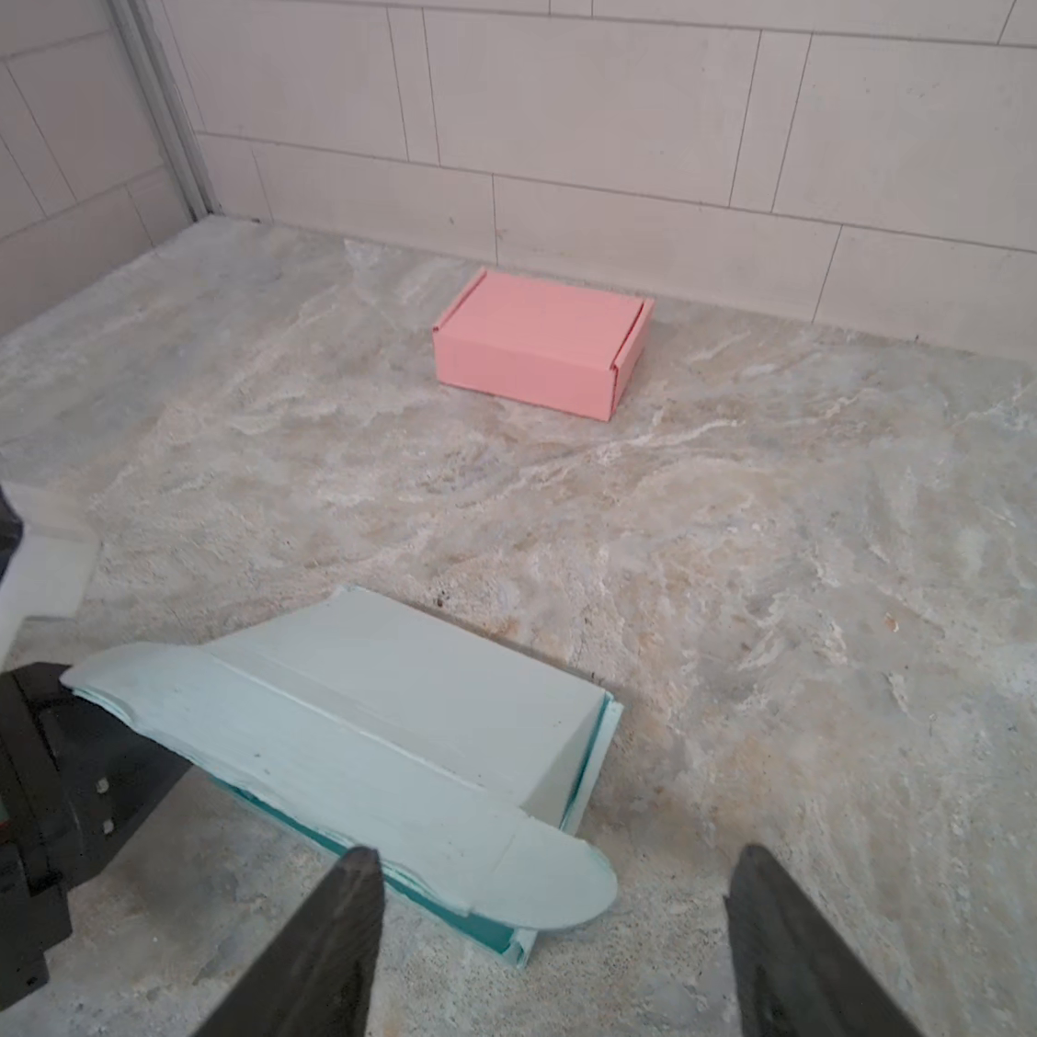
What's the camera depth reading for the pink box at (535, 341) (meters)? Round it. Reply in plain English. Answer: The depth of the pink box at (535, 341) is 0.48 m.
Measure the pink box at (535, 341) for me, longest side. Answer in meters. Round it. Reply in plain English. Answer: The estimated length of the pink box at (535, 341) is 0.16 m.
